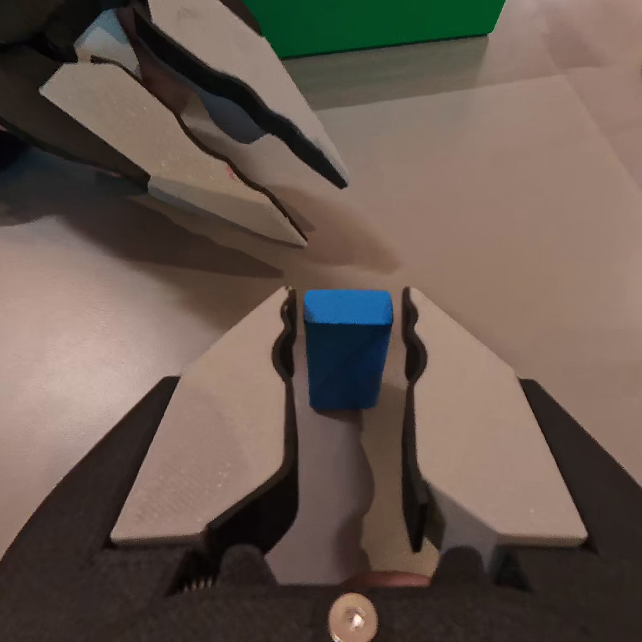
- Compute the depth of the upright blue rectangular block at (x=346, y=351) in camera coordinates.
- About 15 cm
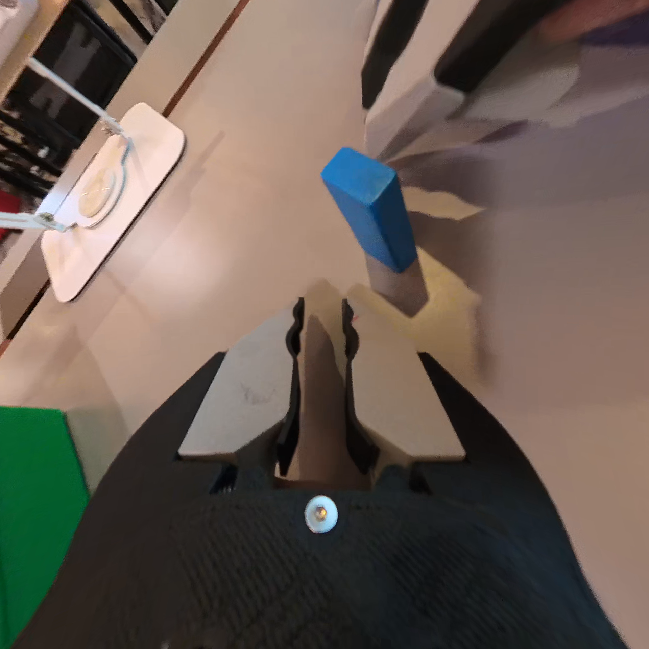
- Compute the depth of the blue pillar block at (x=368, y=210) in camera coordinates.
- About 10 cm
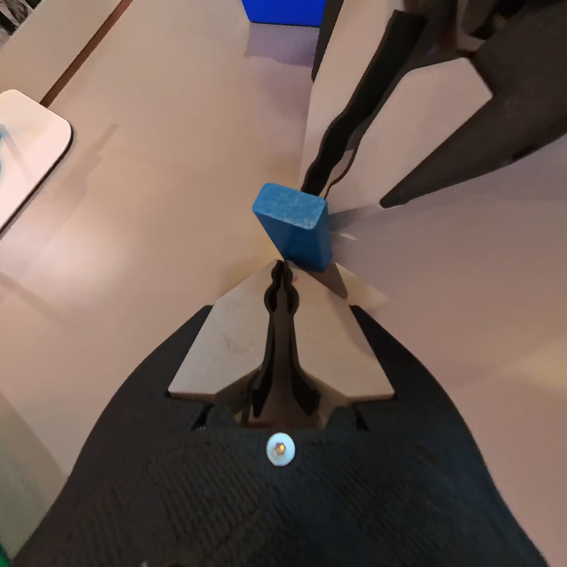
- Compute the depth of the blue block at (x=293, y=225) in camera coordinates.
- About 9 cm
